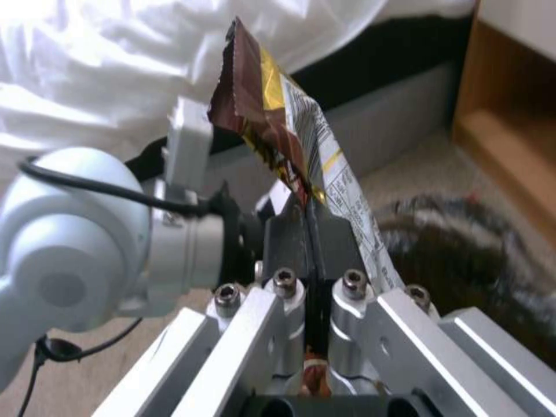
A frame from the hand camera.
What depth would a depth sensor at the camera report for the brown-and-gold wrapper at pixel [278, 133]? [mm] around 144 millimeters
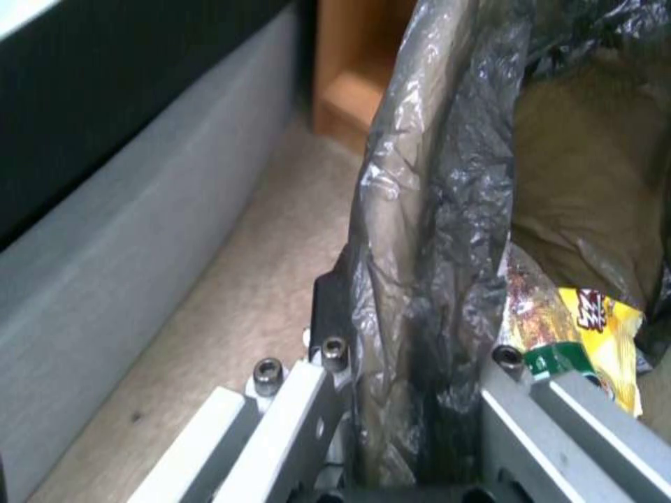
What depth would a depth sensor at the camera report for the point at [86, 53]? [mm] around 218 millimeters
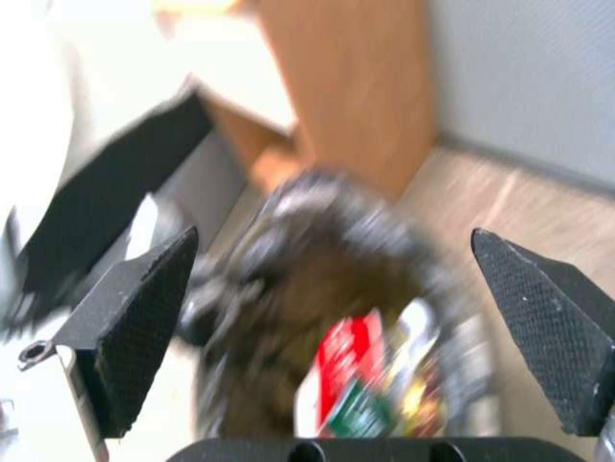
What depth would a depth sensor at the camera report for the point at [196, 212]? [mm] around 910 millimeters
